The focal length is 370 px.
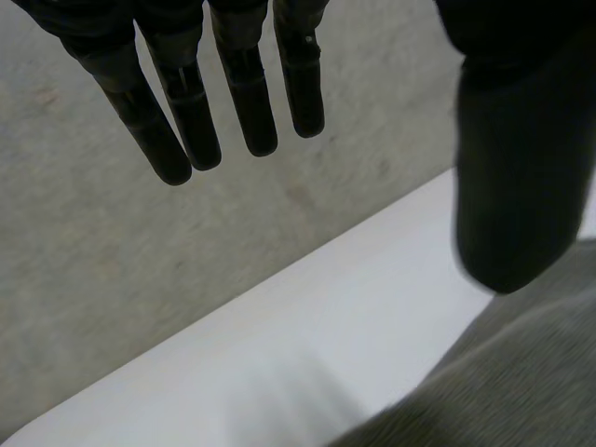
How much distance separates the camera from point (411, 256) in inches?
18.66

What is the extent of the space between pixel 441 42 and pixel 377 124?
8.90 inches

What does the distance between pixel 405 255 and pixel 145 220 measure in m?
0.40

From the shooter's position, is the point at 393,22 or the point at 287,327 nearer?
the point at 287,327

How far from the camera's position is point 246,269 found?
2.115 ft

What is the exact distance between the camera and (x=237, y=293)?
2.099ft

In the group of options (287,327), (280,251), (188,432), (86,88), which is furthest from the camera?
(280,251)

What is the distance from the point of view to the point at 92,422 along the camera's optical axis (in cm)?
45.3

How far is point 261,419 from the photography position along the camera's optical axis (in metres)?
0.32

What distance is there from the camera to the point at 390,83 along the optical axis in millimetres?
705

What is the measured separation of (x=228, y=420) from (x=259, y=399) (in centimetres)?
3.3

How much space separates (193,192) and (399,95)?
0.44 metres

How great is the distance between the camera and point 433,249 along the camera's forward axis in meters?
0.47

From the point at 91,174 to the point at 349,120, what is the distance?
447mm

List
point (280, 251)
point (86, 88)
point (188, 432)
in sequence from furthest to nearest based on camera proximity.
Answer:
point (280, 251), point (86, 88), point (188, 432)

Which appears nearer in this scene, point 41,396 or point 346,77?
point 41,396

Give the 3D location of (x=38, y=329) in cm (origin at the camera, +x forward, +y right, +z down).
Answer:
(54.6, -39.3, 15.5)

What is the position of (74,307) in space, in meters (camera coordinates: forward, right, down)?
(0.560, -0.346, 0.126)

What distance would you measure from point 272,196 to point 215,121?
158 mm

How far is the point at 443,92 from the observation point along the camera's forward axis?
74.8 centimetres

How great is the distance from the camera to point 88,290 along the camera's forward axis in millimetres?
564

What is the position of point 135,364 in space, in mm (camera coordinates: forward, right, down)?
(565, -254, 215)

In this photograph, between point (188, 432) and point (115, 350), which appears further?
point (115, 350)
